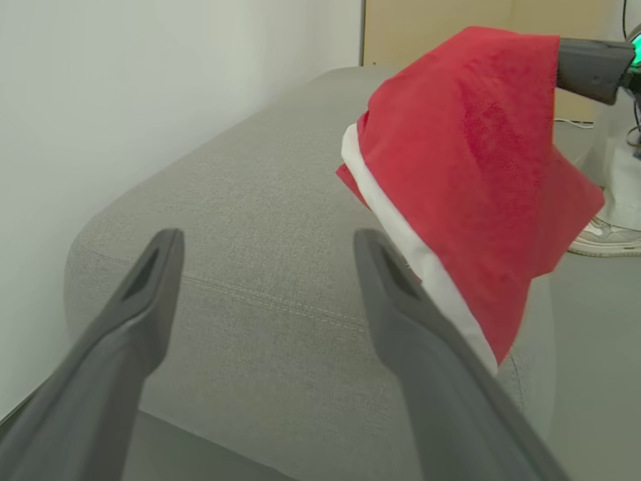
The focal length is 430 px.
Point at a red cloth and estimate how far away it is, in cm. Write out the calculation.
Pixel: (495, 200)
Edge pixels: (428, 53), (563, 252)
Apparent size = √((563 − 428)² + (252 − 53)²) = 240 px
True size ≈ 13.4 cm
Distance = focal length × true size / apparent size = 430 × 13.4 / 240 = 24.0 cm
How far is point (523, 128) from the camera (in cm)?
21.4
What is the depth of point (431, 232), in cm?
22.2
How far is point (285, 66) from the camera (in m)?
1.229
